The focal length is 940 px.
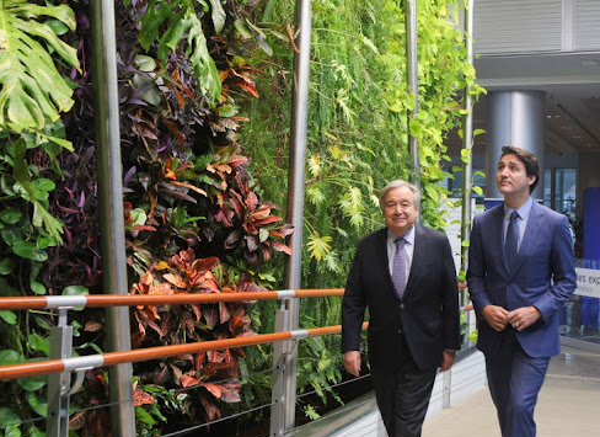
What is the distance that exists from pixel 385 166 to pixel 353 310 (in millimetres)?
2629

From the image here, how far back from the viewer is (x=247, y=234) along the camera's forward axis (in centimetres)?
476

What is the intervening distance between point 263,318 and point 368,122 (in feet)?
5.99

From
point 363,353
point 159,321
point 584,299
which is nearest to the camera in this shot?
point 159,321

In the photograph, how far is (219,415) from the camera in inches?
182

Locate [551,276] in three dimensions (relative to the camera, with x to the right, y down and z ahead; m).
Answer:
(1.09, 0.25, 4.12)

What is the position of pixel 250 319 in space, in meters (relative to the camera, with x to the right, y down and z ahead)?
(-0.25, 0.51, 4.75)

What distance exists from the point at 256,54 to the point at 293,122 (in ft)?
1.81

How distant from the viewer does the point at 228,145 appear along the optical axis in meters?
4.74

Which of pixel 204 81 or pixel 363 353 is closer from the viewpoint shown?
pixel 204 81

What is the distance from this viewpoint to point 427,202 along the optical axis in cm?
743

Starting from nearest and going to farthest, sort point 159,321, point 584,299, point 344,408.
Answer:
1. point 159,321
2. point 344,408
3. point 584,299

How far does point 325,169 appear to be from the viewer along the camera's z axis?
19.1ft

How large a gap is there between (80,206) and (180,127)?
867mm

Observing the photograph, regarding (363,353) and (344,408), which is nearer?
(344,408)

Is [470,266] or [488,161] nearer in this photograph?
[470,266]

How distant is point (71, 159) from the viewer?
3619mm

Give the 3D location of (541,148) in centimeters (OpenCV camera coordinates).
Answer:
(424, -123, 1665)

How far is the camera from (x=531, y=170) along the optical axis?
413cm

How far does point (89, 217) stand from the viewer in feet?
12.2

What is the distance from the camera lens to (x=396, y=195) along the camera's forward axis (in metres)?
4.09

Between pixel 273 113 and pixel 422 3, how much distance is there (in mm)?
2567

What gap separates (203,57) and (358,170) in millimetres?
3268
